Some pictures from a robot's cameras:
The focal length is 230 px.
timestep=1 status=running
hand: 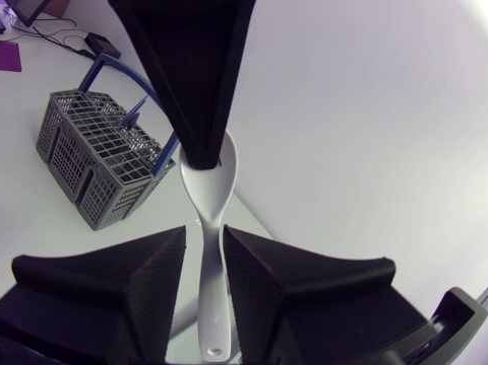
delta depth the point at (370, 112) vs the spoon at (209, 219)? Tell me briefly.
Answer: My estimate is 49.9 centimeters.
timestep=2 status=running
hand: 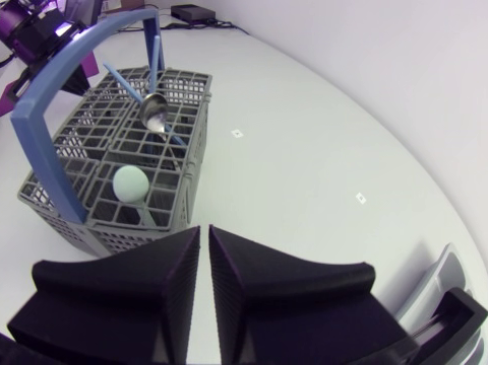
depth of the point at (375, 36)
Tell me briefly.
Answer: Around 40.8 centimeters.
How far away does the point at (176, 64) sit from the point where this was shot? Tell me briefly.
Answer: That's 52.4 centimeters.
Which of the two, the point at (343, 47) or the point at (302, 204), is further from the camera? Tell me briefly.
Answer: My answer is the point at (343, 47).
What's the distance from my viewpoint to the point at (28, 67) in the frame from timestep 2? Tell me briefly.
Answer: The point at (28, 67) in the frame from timestep 2 sits about 17.0 centimeters away.
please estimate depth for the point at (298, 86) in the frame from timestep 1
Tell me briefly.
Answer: Roughly 67.3 centimeters from the viewpoint.
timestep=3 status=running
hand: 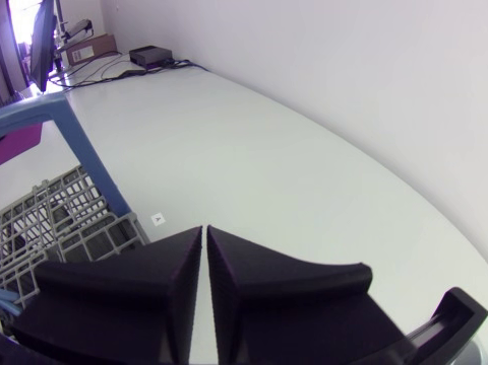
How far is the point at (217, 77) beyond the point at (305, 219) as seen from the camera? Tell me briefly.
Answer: Looks like 36.3 centimeters.
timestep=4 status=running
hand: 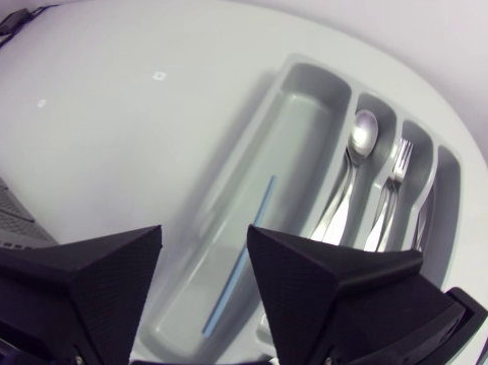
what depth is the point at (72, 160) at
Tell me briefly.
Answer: 24.3 centimeters from the camera.
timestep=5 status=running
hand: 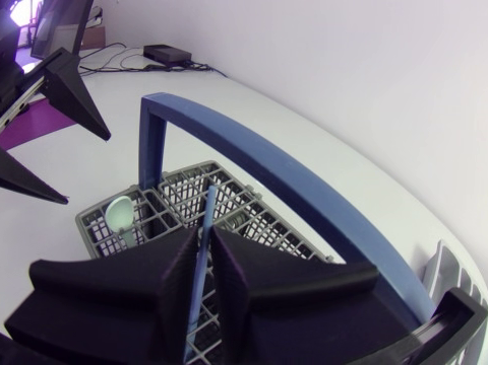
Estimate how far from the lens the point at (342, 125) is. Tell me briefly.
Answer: I'd estimate 64.3 centimeters.
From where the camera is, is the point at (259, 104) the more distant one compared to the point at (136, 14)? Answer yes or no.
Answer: no
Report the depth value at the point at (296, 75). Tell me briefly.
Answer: Approximately 67.5 centimeters.
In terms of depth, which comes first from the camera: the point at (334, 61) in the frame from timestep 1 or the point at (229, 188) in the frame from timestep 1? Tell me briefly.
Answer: The point at (229, 188) in the frame from timestep 1 is in front.
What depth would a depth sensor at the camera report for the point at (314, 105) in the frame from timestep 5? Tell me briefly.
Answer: Roughly 68.0 centimeters.
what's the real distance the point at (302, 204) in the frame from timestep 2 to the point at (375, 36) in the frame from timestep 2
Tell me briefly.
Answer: Straight line: 45.7 centimeters.
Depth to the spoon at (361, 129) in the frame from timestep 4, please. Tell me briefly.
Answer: About 24.5 centimeters from the camera.
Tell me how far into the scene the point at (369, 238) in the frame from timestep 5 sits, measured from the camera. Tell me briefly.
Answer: Roughly 6.9 centimeters from the viewpoint.
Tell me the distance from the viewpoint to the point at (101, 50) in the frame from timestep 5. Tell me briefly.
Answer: 93.0 centimeters, roughly.
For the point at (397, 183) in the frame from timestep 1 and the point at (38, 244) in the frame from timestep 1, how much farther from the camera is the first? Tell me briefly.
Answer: Estimated 38.9 centimeters.
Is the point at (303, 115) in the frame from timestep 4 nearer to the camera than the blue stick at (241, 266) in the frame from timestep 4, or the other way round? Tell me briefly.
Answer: That's the blue stick at (241, 266) in the frame from timestep 4.
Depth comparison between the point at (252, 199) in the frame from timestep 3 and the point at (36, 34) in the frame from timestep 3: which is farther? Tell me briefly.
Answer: I think the point at (36, 34) in the frame from timestep 3.
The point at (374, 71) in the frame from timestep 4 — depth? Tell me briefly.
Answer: 32.3 centimeters, roughly.
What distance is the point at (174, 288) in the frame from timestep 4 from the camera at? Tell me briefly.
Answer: 19.6 centimeters, roughly.
